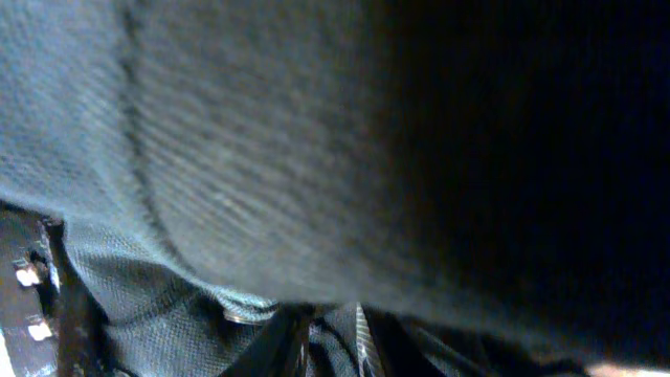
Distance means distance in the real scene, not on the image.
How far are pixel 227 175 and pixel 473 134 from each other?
44 millimetres

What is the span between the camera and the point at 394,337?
0.217ft

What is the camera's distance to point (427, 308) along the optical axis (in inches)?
2.70

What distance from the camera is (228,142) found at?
0.193 ft

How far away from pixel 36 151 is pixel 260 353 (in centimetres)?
6.6

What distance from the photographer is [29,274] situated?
11.5cm

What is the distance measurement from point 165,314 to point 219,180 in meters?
0.07

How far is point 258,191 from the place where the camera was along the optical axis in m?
0.06

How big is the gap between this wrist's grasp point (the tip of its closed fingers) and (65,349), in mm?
100

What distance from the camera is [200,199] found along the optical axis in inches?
2.55

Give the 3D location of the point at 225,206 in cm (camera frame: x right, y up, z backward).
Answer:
(-2.0, -0.4, -6.4)

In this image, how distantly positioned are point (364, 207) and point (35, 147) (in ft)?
0.24

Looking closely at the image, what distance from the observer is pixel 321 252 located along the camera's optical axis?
0.07 meters

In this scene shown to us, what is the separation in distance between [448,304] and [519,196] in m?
0.03

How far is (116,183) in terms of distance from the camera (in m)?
0.07

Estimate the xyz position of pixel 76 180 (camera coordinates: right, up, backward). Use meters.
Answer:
(-0.057, 0.001, -0.074)

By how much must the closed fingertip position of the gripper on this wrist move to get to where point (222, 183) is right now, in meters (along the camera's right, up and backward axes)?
(-0.020, 0.035, 0.033)

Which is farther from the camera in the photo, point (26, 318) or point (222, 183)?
point (26, 318)

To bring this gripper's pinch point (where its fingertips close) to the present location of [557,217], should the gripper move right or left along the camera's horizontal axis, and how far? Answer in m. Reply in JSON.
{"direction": "right", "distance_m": 0.041}

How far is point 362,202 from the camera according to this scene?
0.198 feet

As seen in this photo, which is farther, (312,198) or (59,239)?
(59,239)

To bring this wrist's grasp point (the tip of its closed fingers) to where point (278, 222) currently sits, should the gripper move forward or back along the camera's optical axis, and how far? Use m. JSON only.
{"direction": "back", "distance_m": 0.031}

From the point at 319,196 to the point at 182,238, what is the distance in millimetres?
33

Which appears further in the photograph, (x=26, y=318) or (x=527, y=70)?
(x=26, y=318)

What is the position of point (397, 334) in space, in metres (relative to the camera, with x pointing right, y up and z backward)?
(0.013, -0.029, -0.068)
